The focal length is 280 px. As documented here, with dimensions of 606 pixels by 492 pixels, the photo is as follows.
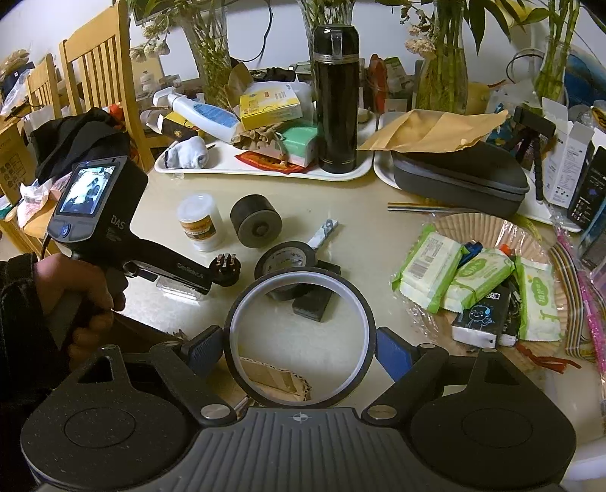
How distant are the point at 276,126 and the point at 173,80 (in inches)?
32.48

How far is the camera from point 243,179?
456 millimetres

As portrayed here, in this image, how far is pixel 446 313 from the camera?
26.8 centimetres

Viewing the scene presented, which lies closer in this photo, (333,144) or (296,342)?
(296,342)

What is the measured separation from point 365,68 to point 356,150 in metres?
0.465

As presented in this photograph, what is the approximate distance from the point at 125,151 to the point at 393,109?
0.762m

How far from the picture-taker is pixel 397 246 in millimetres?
345

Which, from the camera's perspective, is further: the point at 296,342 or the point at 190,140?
the point at 190,140

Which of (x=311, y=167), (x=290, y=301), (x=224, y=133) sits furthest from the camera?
(x=224, y=133)

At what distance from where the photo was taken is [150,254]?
0.680 feet

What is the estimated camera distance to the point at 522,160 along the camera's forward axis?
0.417 metres

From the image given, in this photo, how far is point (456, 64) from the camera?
1.148 feet

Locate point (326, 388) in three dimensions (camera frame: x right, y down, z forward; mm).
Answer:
(25, 119, 251)

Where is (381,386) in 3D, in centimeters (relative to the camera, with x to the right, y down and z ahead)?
(7.7, 11.9, 24.7)

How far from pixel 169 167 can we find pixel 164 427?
1.743 ft

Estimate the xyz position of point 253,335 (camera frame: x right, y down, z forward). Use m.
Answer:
(-0.050, 0.078, 0.292)

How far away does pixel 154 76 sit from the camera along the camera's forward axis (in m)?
0.932

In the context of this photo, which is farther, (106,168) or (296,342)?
(296,342)

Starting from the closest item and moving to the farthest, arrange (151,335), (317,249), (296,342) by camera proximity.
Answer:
(151,335), (296,342), (317,249)

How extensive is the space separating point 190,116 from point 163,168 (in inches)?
4.83

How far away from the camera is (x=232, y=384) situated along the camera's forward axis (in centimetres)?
25.3

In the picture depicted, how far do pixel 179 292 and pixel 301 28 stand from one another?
0.968m

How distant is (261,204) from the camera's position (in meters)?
0.332
